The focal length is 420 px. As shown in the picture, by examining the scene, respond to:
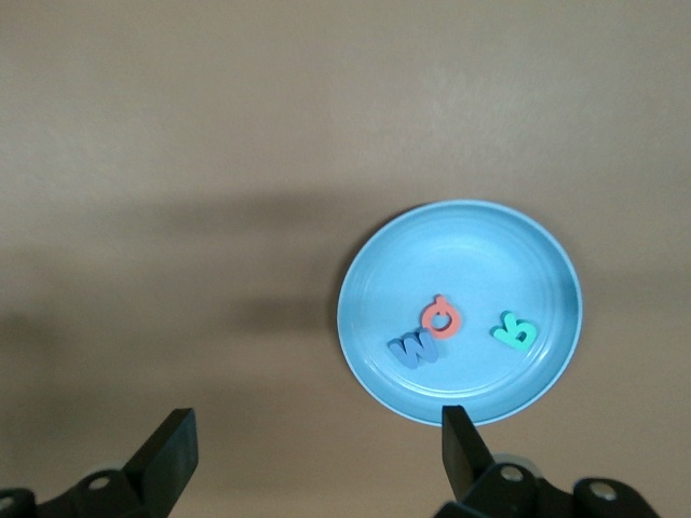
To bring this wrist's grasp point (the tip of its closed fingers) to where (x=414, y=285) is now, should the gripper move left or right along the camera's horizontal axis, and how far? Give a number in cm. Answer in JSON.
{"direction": "right", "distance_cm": 6.7}

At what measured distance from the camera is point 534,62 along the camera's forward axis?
12.47 inches

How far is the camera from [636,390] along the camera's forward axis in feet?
1.216

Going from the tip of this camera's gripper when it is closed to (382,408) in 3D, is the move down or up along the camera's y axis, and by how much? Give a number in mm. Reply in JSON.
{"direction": "down", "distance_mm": 79}

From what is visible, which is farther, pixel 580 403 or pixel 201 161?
pixel 580 403

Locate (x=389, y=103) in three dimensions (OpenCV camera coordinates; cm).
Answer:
(3.3, -12.5, 33.0)

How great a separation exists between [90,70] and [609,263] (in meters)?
0.459

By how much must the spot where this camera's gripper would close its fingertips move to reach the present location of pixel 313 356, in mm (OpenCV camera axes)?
(-20, 28, 220)

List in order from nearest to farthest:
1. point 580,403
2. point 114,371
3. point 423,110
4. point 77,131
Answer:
point 423,110 < point 77,131 < point 580,403 < point 114,371

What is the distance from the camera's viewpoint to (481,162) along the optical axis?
0.336 m

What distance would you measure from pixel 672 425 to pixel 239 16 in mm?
512

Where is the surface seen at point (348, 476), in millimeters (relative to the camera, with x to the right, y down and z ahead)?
(0, 214, 411)

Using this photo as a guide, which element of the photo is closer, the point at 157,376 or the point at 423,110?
the point at 423,110

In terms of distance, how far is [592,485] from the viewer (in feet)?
0.323

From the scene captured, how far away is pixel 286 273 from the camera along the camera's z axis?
1.206ft

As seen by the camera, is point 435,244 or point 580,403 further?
point 580,403

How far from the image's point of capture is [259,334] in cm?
38.2

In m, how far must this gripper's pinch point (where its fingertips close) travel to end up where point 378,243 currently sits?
0.192

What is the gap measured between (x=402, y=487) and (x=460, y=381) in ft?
0.430

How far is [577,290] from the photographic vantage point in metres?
0.326

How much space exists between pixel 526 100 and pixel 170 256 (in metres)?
0.325

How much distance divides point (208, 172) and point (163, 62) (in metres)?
0.093

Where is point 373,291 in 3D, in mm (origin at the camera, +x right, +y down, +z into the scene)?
(22, 26, 356)

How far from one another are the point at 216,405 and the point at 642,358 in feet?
1.287

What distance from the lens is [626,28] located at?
30.8 cm

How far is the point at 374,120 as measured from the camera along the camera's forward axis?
33.4cm

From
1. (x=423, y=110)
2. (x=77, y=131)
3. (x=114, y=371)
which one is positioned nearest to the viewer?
(x=423, y=110)
